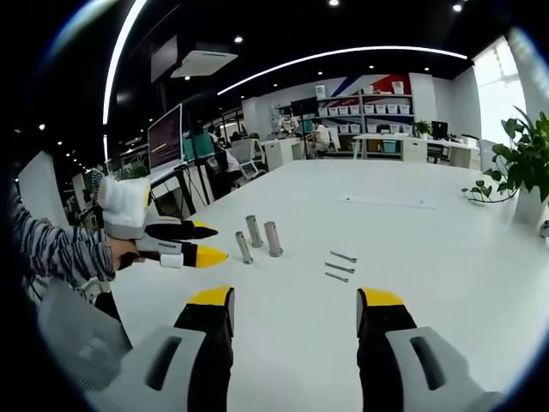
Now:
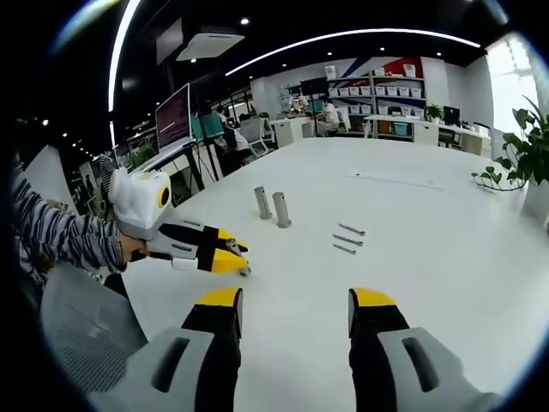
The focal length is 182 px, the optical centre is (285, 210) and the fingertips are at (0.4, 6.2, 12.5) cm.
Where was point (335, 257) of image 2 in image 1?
[328, 286]
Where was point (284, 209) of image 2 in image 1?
[275, 237]
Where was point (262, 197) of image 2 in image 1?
[254, 226]
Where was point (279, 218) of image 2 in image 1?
[270, 247]
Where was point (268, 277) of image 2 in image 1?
[260, 306]
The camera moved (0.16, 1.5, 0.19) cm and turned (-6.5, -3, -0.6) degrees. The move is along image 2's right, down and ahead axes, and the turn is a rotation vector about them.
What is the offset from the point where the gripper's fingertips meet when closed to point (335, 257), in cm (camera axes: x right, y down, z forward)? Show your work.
Same point in image 1: (328, 286)
Lens distortion: small
Without the rotation = (328, 286) rotated by (6.5, 3, 0.6) degrees = (336, 264)
Disparity in y = 264 − 257 = 7 px, too small to triangulate
Estimated depth ≈ 24.8 cm
Right of the camera ≈ 7.2 cm
Down from the camera ≈ 6.8 cm
Offset = (right, down, depth) − fingertips = (7.2, 6.8, 24.8) − (0.4, 6.2, 12.5) = (6.8, 0.6, 12.3) cm
Would the fingertips close on that exact spot? no
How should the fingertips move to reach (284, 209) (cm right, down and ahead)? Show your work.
Same point in image 1: (275, 237)
Lens distortion: small
Without the rotation = (275, 237) rotated by (6.5, 3, 0.6) degrees = (284, 216)
Disparity in y = 216 − 209 = 7 px, too small to triangulate
Estimated depth ≈ 31.7 cm
Right of the camera = (x − centre x) × depth / focal length = (284 − 285) × 31.7 / 182 = -0.2 cm
Down from the camera = (y − centre y) × depth / focal length = (209 − 210) × 31.7 / 182 = -0.2 cm
Offset = (right, down, depth) − fingertips = (-0.2, -0.2, 31.7) − (0.4, 6.2, 12.5) = (-0.6, -6.4, 19.2) cm
Would the fingertips close on that exact spot? no
